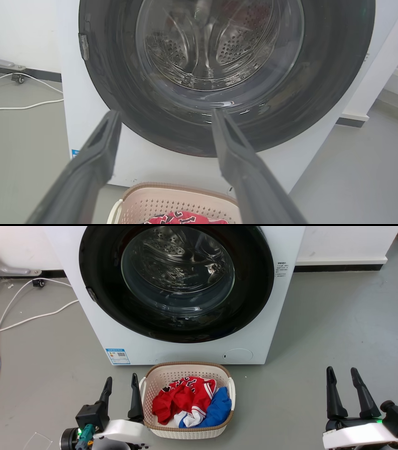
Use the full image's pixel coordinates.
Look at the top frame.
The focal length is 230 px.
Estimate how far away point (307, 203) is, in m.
0.75
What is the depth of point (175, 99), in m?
0.51
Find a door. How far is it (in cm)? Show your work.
Position in the image: (340, 34)
Opposite edges: (80, 48), (367, 48)
Apparent size = 367 - 80 = 287 px
Physical size: about 49.3 cm
Distance from the camera = focal length * physical size / apparent size = 230 * 49.3 / 287 = 39.5 cm
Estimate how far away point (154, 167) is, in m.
0.62
